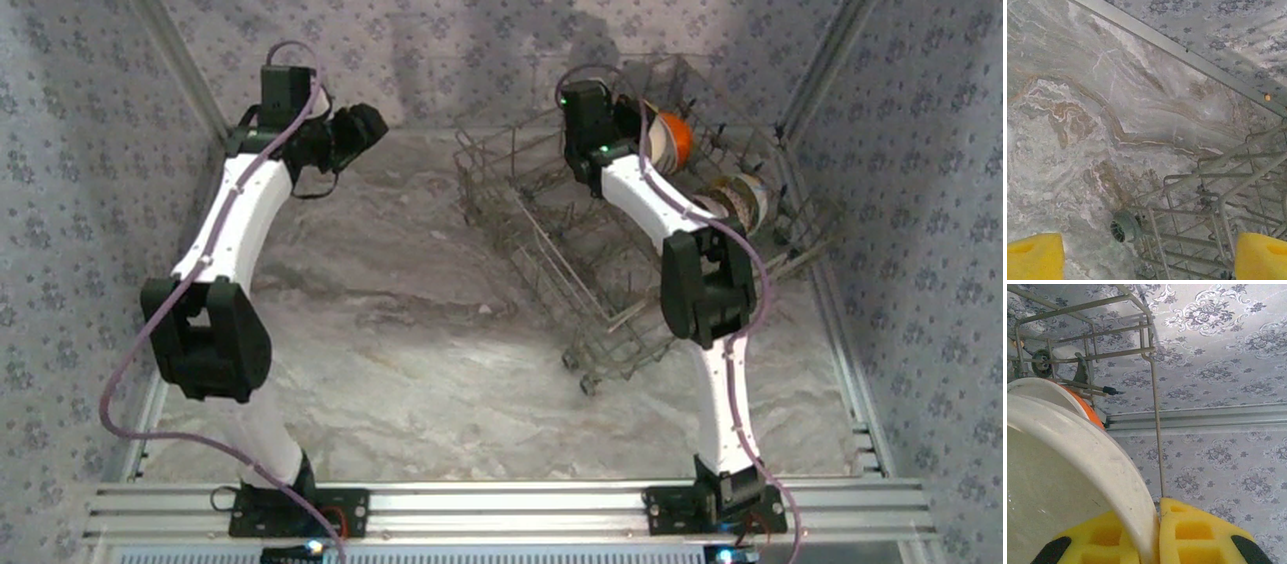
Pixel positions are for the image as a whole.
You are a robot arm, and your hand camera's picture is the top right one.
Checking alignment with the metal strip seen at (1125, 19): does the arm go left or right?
Left
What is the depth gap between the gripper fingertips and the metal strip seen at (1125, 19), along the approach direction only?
37.3 centimeters
